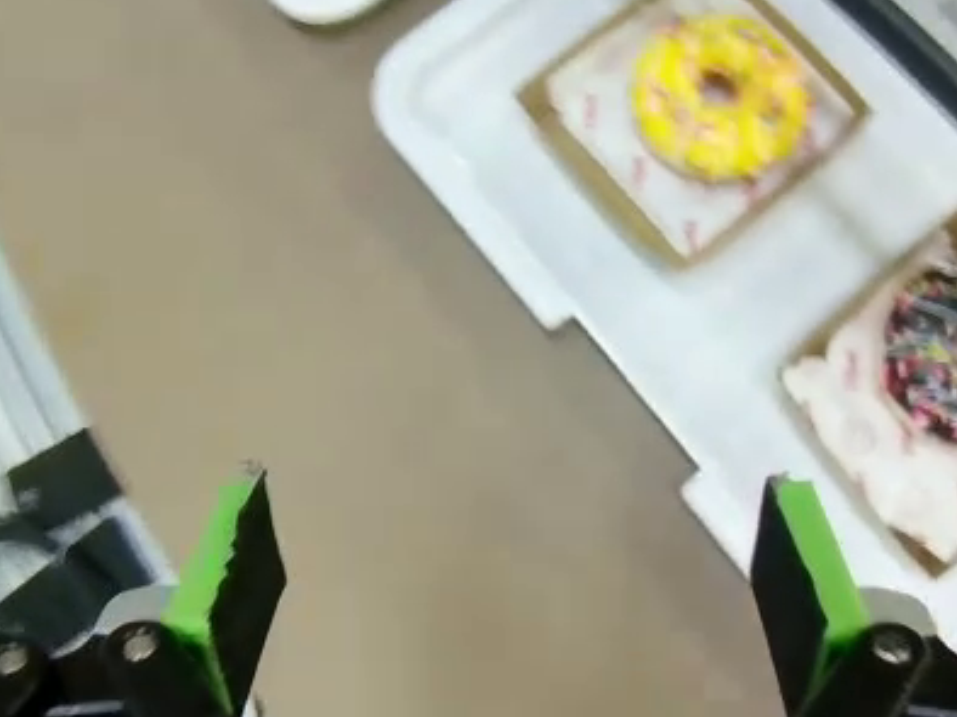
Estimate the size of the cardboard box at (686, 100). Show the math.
Real size ~ 13.6 cm
Edge pixels: (614, 15), (774, 205)
Apparent size = sqrt((774 - 614)**2 + (205 - 15)**2) = 248 px
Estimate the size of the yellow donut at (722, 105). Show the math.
Real size ~ 9.1 cm
Edge pixels: (634, 112), (802, 84)
Apparent size = sqrt((802 - 634)**2 + (112 - 84)**2) = 170 px
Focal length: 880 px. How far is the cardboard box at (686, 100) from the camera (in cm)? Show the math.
Distance = focal length * real size / apparent size = 880 * 13.6 / 248 = 48.3 cm
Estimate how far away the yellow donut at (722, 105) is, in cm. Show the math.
Distance = focal length * real size / apparent size = 880 * 9.1 / 170 = 47.1 cm
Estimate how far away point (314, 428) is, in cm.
45.6
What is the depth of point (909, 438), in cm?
39.8
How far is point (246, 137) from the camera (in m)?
0.513
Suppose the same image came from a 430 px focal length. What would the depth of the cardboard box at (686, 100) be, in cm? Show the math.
Distance = focal length * real size / apparent size = 430 * 13.6 / 248 = 23.6 cm
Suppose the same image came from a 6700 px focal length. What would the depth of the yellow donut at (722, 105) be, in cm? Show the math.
Distance = focal length * real size / apparent size = 6700 * 9.1 / 170 = 358.6 cm
